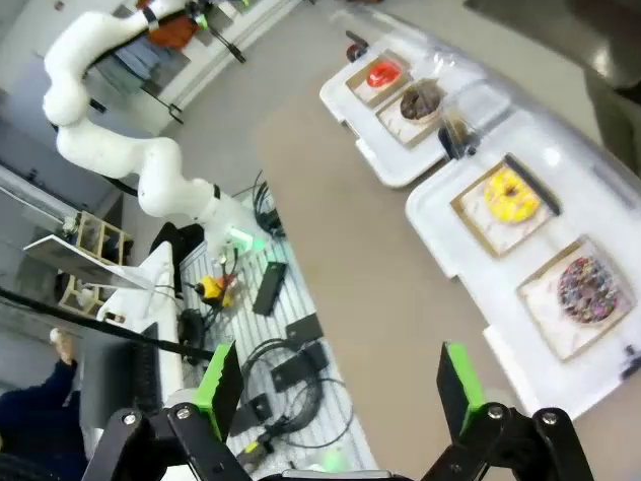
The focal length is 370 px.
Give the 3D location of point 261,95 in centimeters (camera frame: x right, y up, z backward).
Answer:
(-50.9, 123.6, -296.2)

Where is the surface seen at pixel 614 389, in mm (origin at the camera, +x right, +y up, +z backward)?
(385, -193, -343)

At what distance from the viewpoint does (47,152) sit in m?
3.376

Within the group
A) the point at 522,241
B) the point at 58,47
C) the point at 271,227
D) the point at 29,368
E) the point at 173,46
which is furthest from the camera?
the point at 173,46

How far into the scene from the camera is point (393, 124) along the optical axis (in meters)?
0.751

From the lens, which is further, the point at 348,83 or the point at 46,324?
the point at 46,324

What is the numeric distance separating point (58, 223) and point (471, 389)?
4716 mm

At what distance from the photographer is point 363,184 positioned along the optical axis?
75.0cm

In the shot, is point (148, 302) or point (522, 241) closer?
point (522, 241)

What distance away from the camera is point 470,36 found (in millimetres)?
1911

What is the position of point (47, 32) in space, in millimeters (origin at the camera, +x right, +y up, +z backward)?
(-2767, 2113, -2541)

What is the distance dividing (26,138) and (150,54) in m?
1.811

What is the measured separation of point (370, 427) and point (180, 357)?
62.7 cm

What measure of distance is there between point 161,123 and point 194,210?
3.410 meters

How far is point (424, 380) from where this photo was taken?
511mm

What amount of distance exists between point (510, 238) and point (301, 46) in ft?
9.992

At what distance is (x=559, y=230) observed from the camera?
0.467m

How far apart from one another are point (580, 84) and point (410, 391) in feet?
5.587

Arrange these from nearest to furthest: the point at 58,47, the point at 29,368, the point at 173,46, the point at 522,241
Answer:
the point at 522,241
the point at 58,47
the point at 29,368
the point at 173,46

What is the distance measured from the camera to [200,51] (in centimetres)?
351.3

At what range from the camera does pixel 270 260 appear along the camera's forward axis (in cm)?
102.0

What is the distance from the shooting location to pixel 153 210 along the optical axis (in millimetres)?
882

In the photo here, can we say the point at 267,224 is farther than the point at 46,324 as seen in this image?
No
